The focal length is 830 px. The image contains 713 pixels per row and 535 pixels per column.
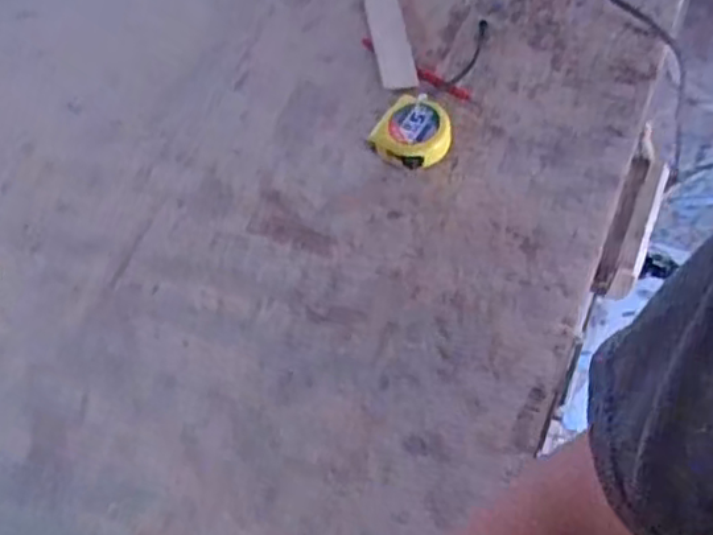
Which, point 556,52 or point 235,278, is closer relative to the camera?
point 235,278

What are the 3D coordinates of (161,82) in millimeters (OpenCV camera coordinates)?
(-205, -195, 870)

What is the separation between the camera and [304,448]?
0.667 m

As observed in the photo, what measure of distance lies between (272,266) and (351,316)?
0.092 m

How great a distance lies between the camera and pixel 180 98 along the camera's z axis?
2.851ft

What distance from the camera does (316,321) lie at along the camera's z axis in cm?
71.8

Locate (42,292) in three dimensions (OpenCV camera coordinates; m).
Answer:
(-0.290, 0.023, 0.760)

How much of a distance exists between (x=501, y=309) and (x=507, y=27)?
0.326m

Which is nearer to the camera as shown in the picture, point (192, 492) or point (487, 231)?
point (192, 492)

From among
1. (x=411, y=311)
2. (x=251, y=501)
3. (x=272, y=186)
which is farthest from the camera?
(x=272, y=186)

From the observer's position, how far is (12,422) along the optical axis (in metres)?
0.696

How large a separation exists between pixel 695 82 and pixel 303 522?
1.387m

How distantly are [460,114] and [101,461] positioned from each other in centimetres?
46.3

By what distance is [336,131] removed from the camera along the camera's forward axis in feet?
2.741

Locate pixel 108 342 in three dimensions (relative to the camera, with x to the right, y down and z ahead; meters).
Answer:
(-0.220, 0.067, 0.730)

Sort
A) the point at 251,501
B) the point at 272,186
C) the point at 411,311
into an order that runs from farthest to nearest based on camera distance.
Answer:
the point at 272,186, the point at 411,311, the point at 251,501

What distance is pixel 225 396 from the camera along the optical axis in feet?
2.272

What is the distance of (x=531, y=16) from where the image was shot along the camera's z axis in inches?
34.45

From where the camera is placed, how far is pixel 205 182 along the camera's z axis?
79.5cm

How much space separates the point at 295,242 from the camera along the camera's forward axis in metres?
0.770

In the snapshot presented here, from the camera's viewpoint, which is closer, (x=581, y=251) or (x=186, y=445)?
(x=186, y=445)

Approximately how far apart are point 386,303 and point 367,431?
0.117 metres

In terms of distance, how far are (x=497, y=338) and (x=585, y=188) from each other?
180 mm
